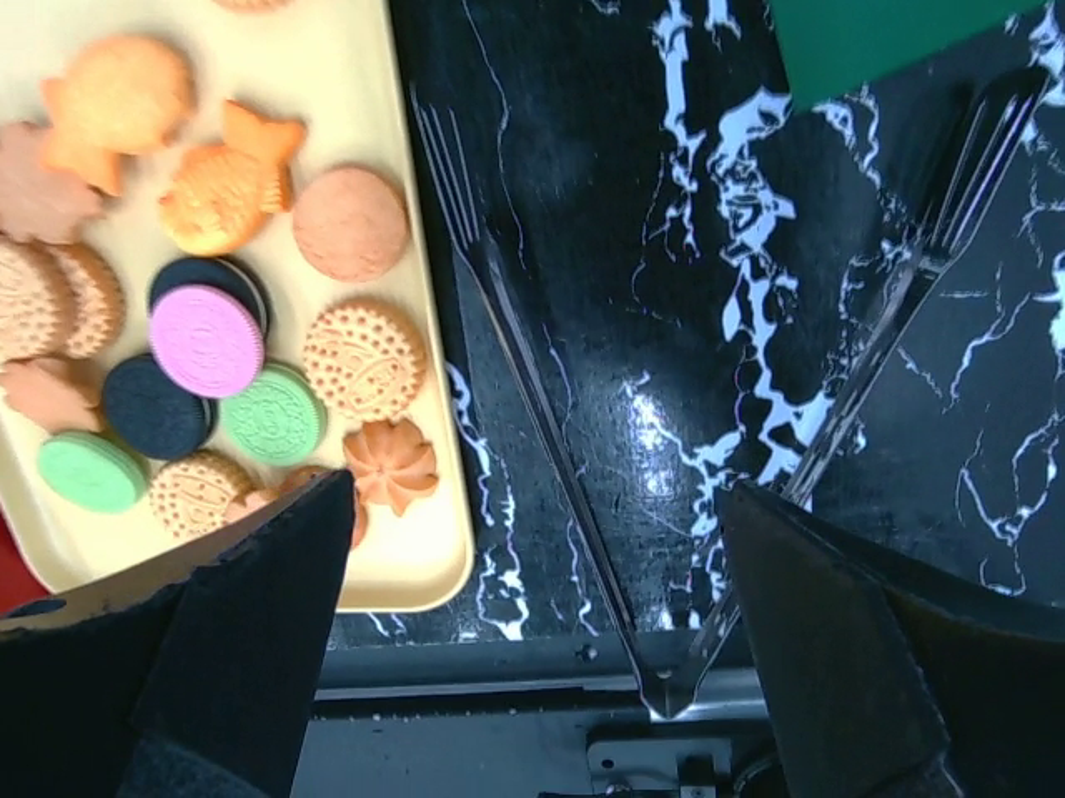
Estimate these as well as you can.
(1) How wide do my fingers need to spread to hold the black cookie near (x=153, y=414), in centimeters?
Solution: approximately 4.7 cm
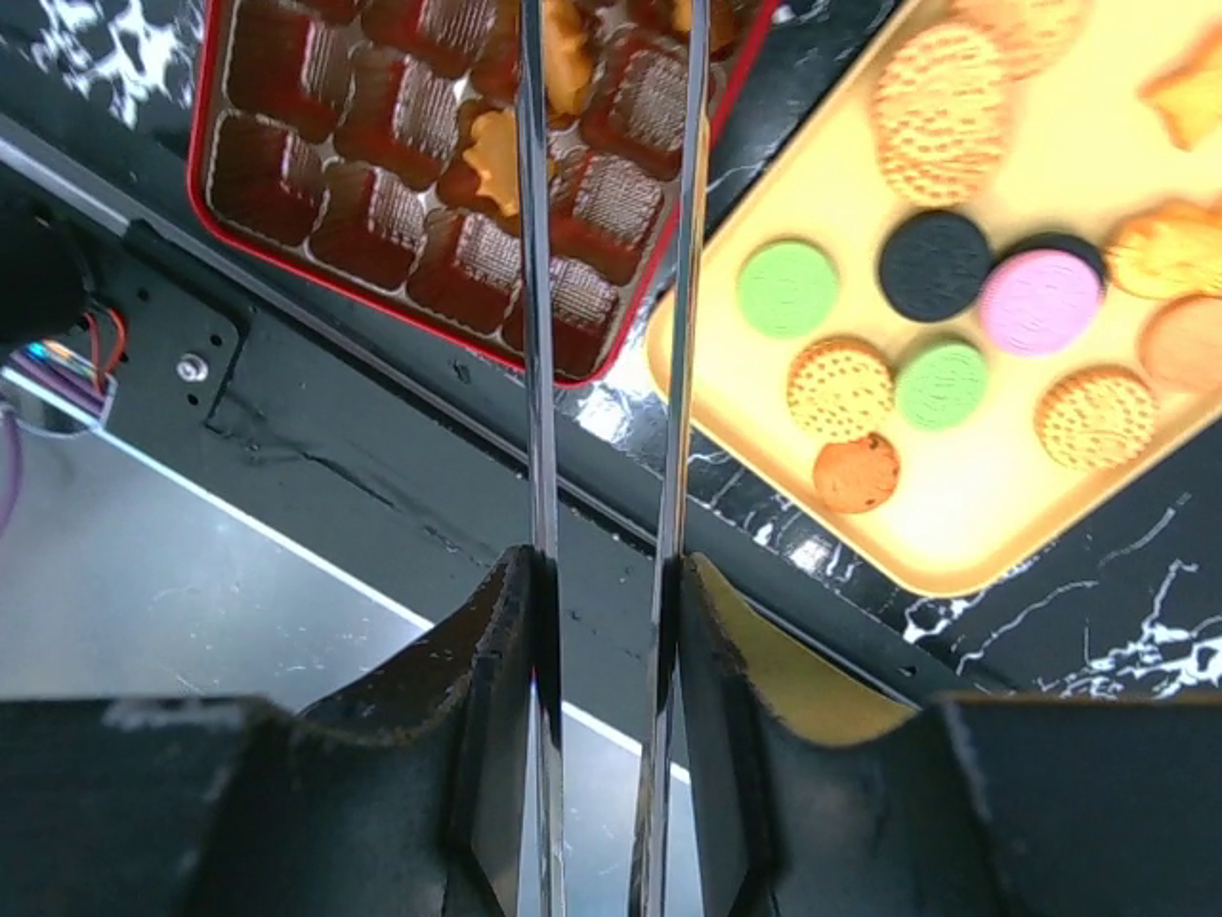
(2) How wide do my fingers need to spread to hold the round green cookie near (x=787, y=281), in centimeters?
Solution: approximately 4.3 cm
